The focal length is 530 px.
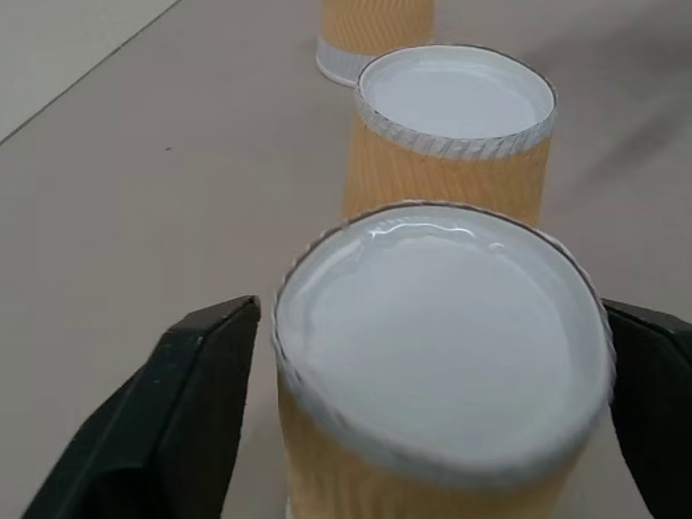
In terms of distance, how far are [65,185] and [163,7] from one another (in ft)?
0.673

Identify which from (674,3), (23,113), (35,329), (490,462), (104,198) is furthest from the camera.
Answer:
(674,3)

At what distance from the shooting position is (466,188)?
0.134 m

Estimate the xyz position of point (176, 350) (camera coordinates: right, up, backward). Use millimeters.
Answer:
(-24, -13, -76)

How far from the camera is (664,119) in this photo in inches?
10.86

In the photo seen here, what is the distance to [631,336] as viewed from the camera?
0.081 m

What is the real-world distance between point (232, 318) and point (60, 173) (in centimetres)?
19.8

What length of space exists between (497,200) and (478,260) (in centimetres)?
5.5

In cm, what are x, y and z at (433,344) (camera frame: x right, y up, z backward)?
(1.3, -1.2, -7.5)

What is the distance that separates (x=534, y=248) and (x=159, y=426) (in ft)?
0.209

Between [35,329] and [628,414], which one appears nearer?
[628,414]

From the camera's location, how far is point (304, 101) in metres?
0.288

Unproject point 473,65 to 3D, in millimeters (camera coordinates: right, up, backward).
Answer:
(36, 54, -148)

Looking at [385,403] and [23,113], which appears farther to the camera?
[23,113]

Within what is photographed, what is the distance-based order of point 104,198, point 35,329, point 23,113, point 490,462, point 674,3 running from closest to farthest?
point 490,462 < point 35,329 < point 104,198 < point 23,113 < point 674,3

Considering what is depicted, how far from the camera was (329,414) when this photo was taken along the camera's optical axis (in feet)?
0.221

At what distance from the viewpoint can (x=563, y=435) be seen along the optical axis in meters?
0.066

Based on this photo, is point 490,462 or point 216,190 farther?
point 216,190

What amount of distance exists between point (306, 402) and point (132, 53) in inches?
12.86

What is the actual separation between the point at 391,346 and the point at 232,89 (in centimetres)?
25.8

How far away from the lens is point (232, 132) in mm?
268

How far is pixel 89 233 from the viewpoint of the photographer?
0.217m

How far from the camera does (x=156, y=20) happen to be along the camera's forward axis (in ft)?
1.215
